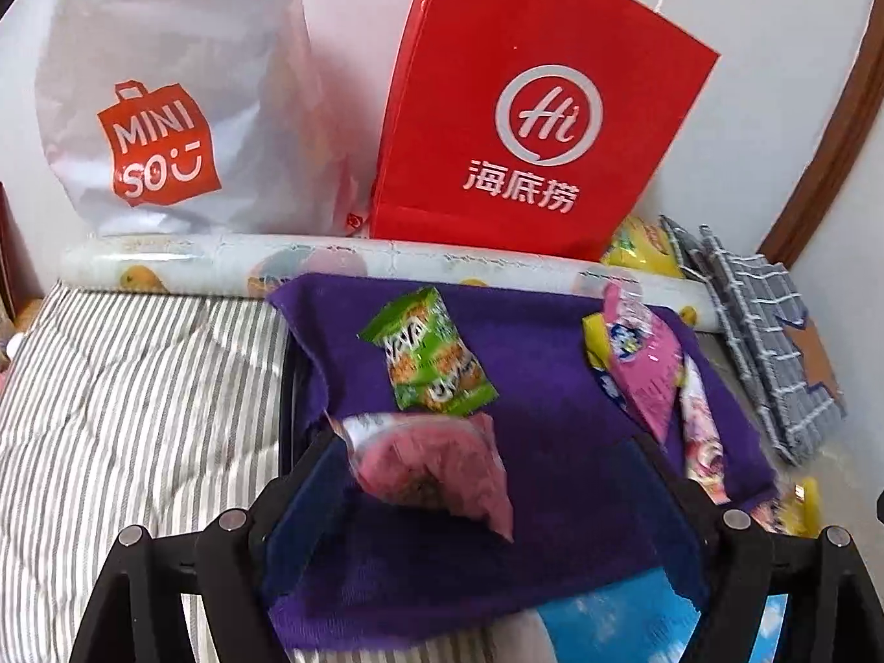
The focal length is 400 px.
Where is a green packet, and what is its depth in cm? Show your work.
Position in the image: (426, 353)
Edge pixels: (390, 382), (463, 339)
Span in pixels = √((463 - 390)² + (382 - 339)²) = 85 px
Physical span ≈ 4.7 cm
Distance from the camera = focal length · physical span / span in pixels = 400 · 4.7 / 85 = 22.1 cm
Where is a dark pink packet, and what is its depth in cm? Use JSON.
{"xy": [426, 463], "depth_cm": 15.7}
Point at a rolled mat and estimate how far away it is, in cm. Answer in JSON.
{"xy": [231, 264], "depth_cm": 22.1}
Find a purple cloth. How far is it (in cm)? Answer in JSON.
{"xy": [544, 348], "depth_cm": 30.1}
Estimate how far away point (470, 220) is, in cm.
32.3
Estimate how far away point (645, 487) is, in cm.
8.9
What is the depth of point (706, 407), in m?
0.276
